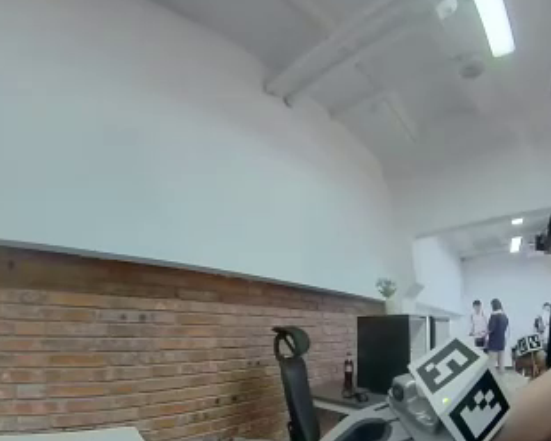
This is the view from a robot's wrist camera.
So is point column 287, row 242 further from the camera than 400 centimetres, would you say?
No
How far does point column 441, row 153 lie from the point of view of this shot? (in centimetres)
318.4 centimetres.
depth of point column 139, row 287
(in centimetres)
Point column 139, row 287 sits about 103.0 centimetres away.
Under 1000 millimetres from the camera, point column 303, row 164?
No
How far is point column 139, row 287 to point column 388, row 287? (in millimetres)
approx 1668 millimetres
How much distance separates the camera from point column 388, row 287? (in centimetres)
The depth is 190.5 centimetres.
